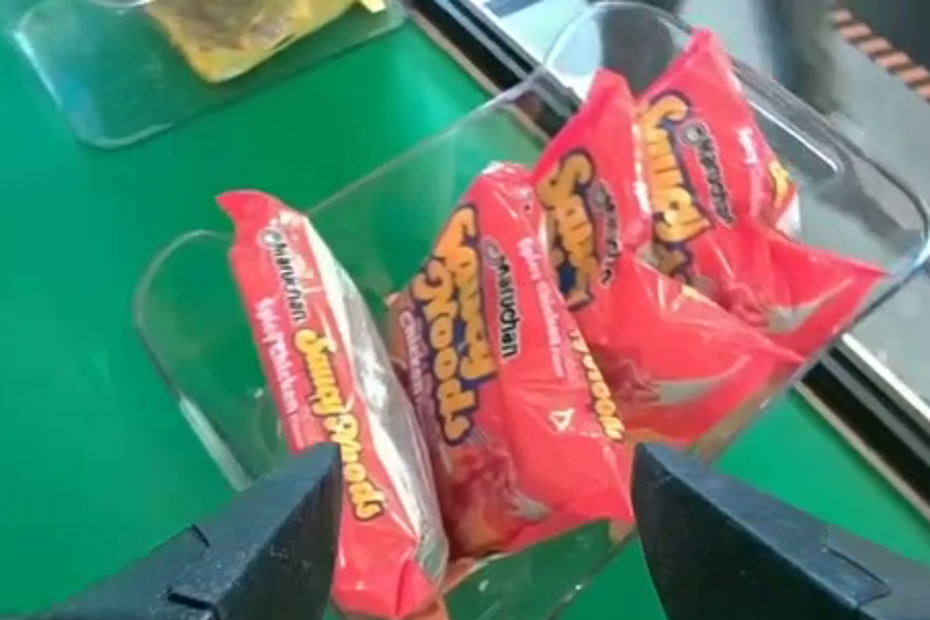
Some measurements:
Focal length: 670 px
1. My hand camera: how far up or down to the yellow Maruchan noodle packet from my aim?
On the wrist cam picture, the yellow Maruchan noodle packet is away from where the fingers aim, vertically, by 10.6 cm up.
2. Would the yellow Maruchan noodle packet remain out ahead of the end effector after it moves 64 cm forward?
No
3. How far should the hand move laterally to line up with the yellow Maruchan noodle packet?
The left-right offset of the yellow Maruchan noodle packet with respect to the end effector is 14.3 cm to the left.
